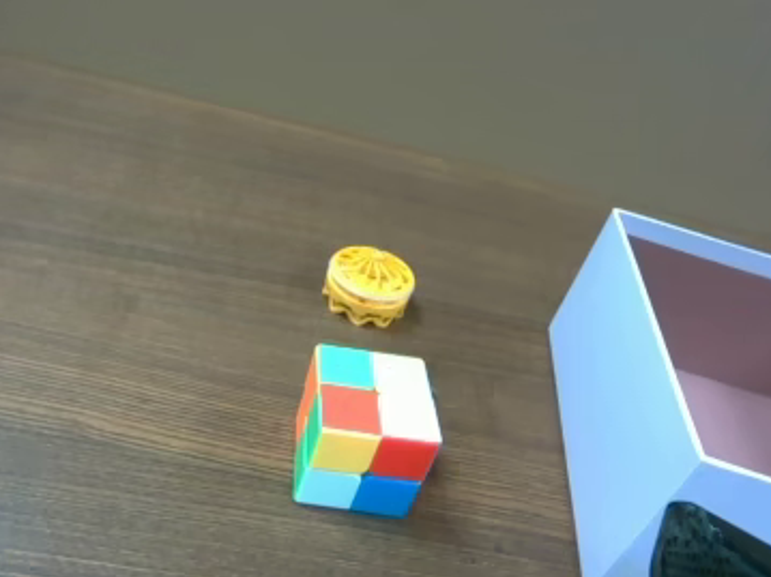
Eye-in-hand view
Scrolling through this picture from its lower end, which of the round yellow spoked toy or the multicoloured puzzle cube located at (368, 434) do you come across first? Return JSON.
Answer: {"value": "the multicoloured puzzle cube"}
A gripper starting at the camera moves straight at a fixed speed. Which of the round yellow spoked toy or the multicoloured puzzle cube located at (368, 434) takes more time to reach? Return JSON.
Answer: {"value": "the round yellow spoked toy"}
